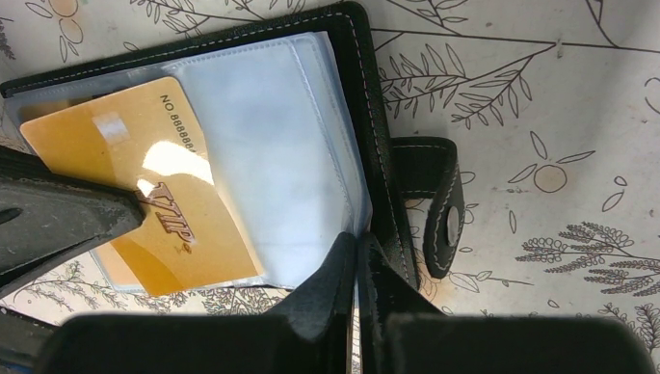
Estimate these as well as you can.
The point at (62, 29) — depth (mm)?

157 mm

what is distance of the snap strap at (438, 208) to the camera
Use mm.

120 mm

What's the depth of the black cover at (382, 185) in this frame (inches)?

5.2 in

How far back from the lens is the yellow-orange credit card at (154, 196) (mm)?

163 mm

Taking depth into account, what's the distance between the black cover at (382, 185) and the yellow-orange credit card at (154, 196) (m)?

0.089 m

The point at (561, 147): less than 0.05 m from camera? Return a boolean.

false

